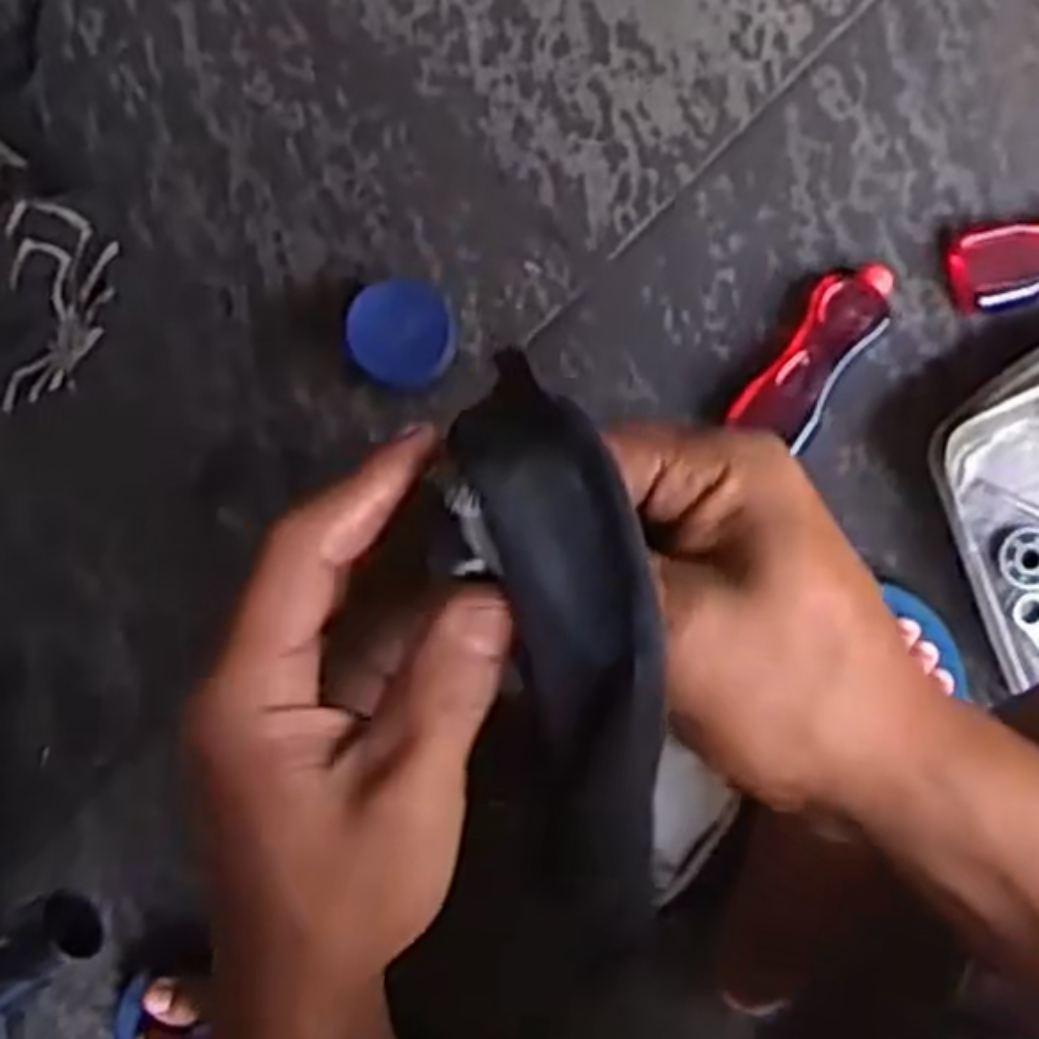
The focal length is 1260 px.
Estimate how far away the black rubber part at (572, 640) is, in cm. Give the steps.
Edge pixels: (488, 392), (652, 915)
Real span ≈ 14.0 cm
Span in the image = √((652 - 488)² + (915 - 392)²) = 548 px
Depth = focal length · real span / span in the image = 1260 · 14.0 / 548 = 32.2 cm
